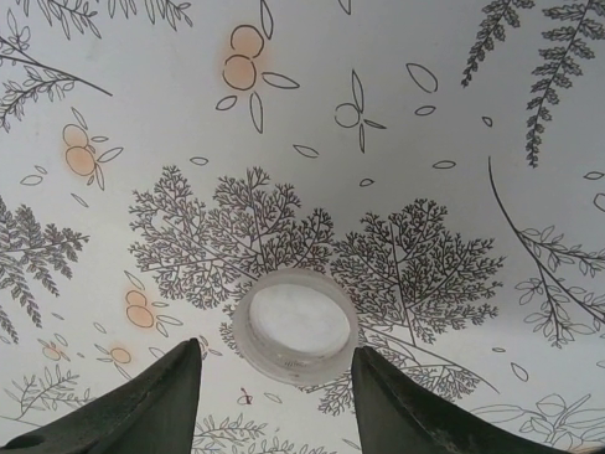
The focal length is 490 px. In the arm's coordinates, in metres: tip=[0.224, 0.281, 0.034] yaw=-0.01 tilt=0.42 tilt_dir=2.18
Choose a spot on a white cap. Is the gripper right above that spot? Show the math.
White cap: pixel (293, 328)
Where the gripper would land: (293, 314)
Offset right in the picture: about 0.000 m
Offset up in the picture: about -0.006 m
Picture right, in the arm's axes = (cos(yaw), sin(yaw)) = (cos(-0.01), sin(-0.01)) = (1.000, -0.010)
Picture up, in the arm's axes = (-sin(yaw), cos(yaw)) = (0.010, 1.000)
Move = offset right * picture right + offset up * picture up = 0.000 * (1.000, -0.010) + (-0.006) * (0.010, 1.000) = (0.000, -0.006) m
New position = tip + move = (0.224, 0.281) + (0.000, -0.006) = (0.224, 0.275) m
Length of the move = sqrt(0.000^2 + (-0.006)^2) = 0.006 m
Lined up (within 0.02 m)? 0.006 < 0.02, so yes
